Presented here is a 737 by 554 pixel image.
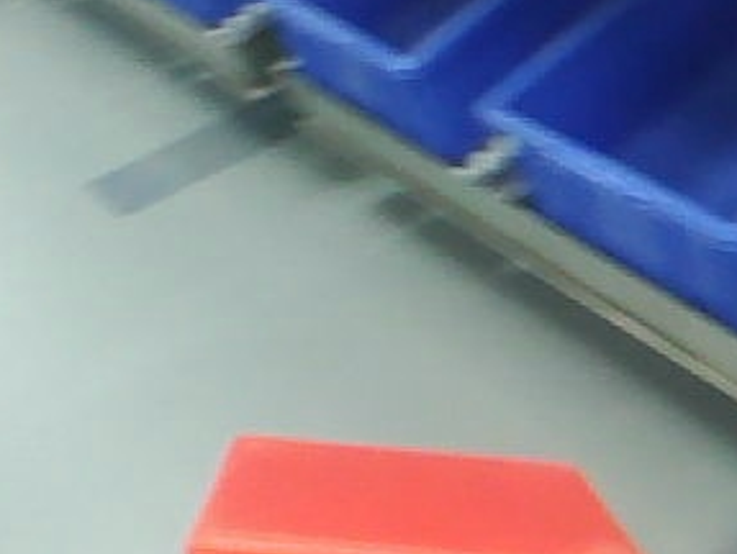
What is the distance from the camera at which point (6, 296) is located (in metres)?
2.08

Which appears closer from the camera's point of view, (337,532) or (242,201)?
(337,532)

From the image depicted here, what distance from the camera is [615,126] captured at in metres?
1.41

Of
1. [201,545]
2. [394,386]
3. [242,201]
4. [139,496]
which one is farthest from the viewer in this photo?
[242,201]

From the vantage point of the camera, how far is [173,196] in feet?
7.38

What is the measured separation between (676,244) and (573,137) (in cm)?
18.8

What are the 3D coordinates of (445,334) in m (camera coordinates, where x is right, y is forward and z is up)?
(0.105, 1.736, -0.079)

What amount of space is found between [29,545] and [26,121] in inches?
61.16

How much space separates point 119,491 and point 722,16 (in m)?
0.76

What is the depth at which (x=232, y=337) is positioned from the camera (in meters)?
1.61

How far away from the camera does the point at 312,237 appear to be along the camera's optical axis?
2.02m

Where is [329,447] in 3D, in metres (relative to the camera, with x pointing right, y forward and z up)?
(-0.004, 0.123, -0.017)

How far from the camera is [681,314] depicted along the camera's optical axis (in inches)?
46.50

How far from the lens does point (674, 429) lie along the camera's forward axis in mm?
1499

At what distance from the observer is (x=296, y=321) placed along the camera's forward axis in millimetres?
1670

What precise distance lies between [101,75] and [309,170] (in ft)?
2.38

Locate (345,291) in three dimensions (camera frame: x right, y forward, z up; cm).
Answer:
(-3.2, 170.3, -1.8)

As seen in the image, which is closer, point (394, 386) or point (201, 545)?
point (201, 545)

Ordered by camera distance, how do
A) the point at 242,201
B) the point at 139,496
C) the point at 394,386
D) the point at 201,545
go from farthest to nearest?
the point at 242,201
the point at 394,386
the point at 139,496
the point at 201,545

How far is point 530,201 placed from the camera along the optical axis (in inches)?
50.28

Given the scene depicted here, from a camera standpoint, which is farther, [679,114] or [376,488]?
[679,114]

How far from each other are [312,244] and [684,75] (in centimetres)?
86.1
